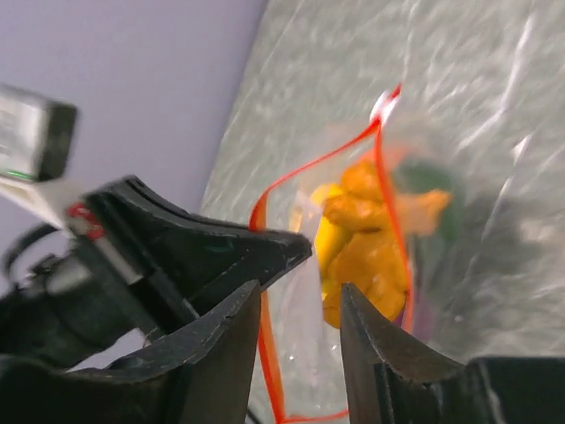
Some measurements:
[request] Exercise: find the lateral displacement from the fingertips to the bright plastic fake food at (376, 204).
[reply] 5.1 centimetres to the right.
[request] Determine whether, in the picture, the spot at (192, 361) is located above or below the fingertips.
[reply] Below.
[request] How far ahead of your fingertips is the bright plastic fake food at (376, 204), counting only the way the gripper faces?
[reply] Around 13.0 centimetres.
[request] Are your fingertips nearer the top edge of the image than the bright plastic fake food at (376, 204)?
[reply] No.
